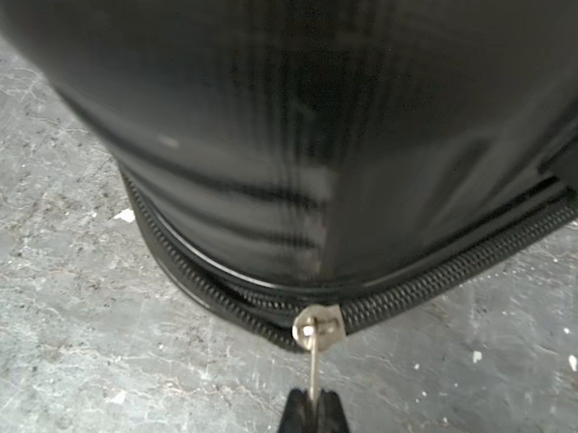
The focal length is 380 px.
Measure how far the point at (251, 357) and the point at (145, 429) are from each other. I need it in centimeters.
5.6 cm
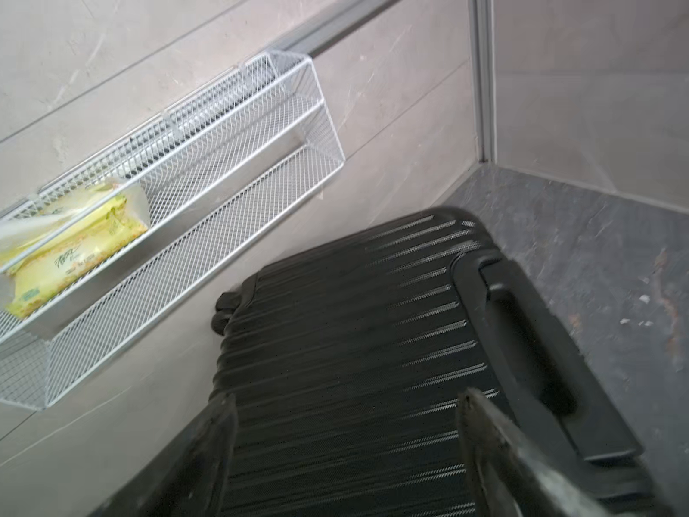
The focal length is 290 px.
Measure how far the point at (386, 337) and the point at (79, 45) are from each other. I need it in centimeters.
41.7 cm
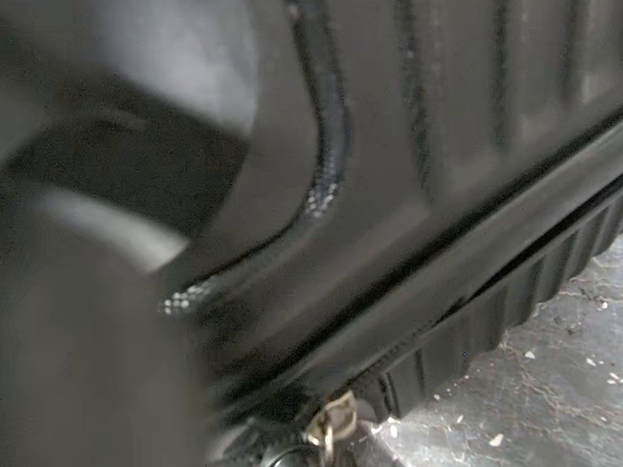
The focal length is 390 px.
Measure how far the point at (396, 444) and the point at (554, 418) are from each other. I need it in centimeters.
7.4 cm
